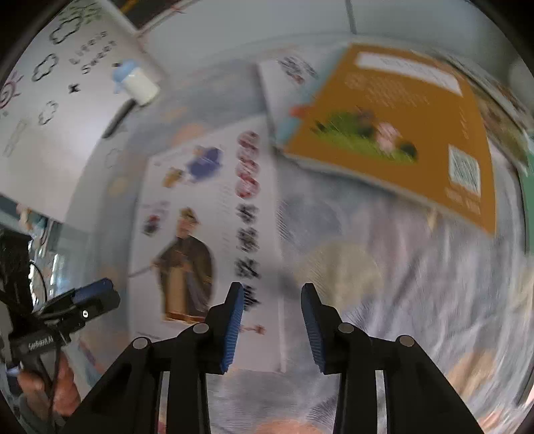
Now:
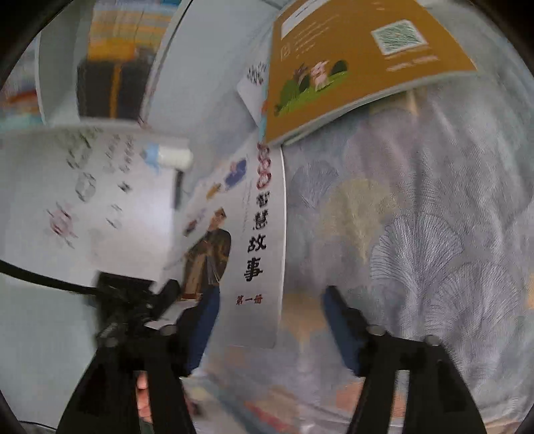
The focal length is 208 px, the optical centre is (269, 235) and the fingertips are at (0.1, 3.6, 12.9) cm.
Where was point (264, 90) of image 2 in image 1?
[305, 95]
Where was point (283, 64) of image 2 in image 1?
[347, 91]
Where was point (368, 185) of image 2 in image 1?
[365, 259]
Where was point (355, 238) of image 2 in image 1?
[330, 298]
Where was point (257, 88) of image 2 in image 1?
[289, 83]
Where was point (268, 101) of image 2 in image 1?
[309, 111]
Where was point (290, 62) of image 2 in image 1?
[357, 97]
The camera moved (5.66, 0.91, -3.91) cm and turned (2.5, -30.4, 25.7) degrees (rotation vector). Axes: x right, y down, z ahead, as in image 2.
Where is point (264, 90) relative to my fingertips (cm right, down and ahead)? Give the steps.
In image 1: (305, 95)
Lens distortion: too large to triangulate
Depth by eye: about 20.3 cm
Right of the camera: about -0.5 cm
Down from the camera: about -17.3 cm
From the fingertips = (right, down, depth) - fingertips = (-0.5, -17.3, 20.3) - (0.1, 3.6, 12.9) = (-0.6, -20.9, 7.4) cm
Between the fingers? no
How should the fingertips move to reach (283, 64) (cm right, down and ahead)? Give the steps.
In image 1: (347, 91)
Lens distortion: large, but it has little effect on this depth
With the camera's turn undone = (347, 91) rotated by (-2.5, 30.4, -25.7) degrees = (403, 9)
Disparity in x = 403 - 283 = 120 px
Pixels from centre = 403 - 269 = 134 px
Depth = (focal length * move right - pixels from centre * move ahead) / disparity = (208 * 5.66 - 134 * (-3.91)) / 120 = (1177.28 - (-523.94)) / 120 = 1701.22 / 120 = 14.2 cm
Right of the camera: about 1.3 cm
Down from the camera: about -15.8 cm
From the fingertips = (right, down, depth) - fingertips = (1.3, -15.8, 14.2) - (0.1, 3.6, 12.9) = (1.2, -19.4, 1.3) cm
Between the fingers? no
